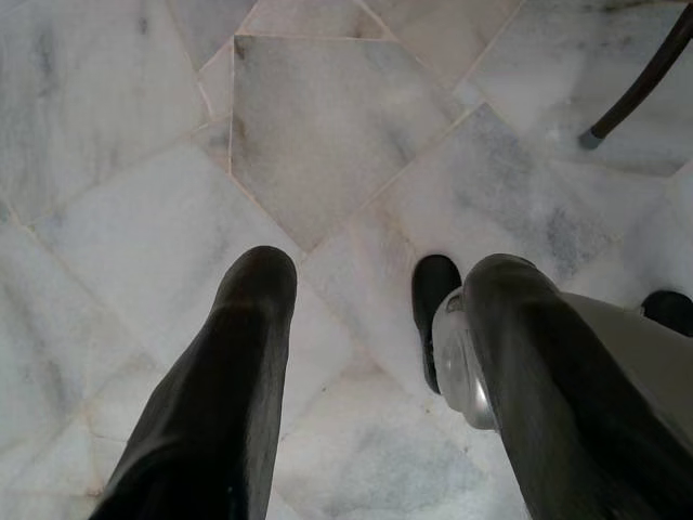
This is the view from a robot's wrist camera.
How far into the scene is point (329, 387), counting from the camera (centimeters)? 65.5 centimeters
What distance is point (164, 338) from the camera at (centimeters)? 68.2 centimeters
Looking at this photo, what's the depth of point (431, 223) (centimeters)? 64.0 centimeters
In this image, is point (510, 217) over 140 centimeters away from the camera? no
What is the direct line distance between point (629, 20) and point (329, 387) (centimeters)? 67.2 centimeters
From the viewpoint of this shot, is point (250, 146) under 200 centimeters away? yes
